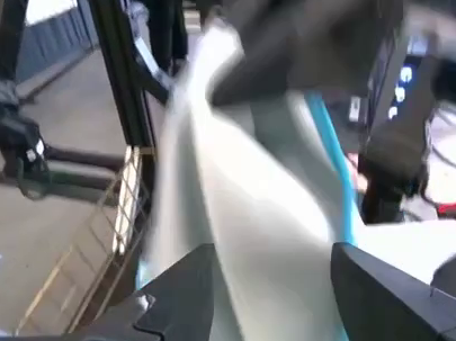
Q: What is the lateral distance, with direction, from the gripper tips to the held towel at (261, 214), in centimeters? Just the number. Use signs: + is left.
A: +0.6
Q: If the hand keeps moving straight where it points, how far until the fingertips are level with the held towel at (261, 214), in centimeters? Just the number.
A: 1.2
